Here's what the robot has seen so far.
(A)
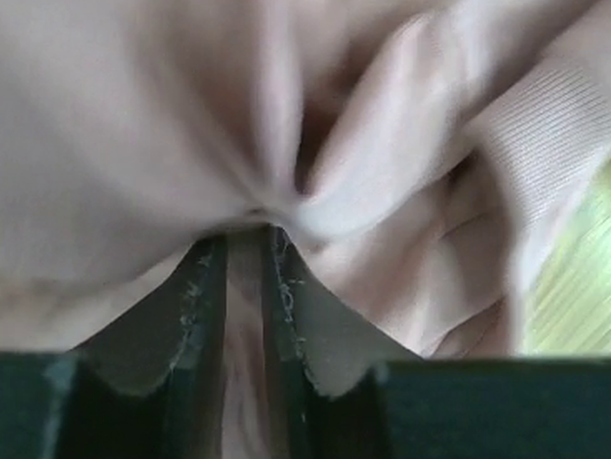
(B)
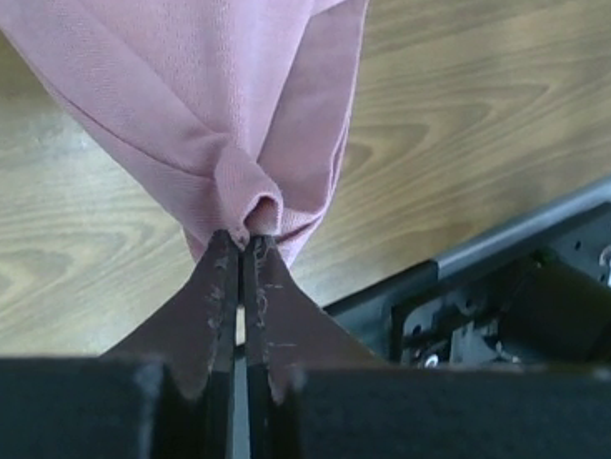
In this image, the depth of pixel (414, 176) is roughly 31 centimetres.
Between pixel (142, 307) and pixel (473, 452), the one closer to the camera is pixel (473, 452).
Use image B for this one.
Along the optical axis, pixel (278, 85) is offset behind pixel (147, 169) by 4 centimetres.
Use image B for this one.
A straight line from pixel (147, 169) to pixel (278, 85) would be 6 centimetres long.
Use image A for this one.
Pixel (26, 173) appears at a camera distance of 15 centimetres.
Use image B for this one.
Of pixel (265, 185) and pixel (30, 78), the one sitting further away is pixel (30, 78).
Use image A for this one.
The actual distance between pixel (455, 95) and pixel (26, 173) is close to 11 centimetres.
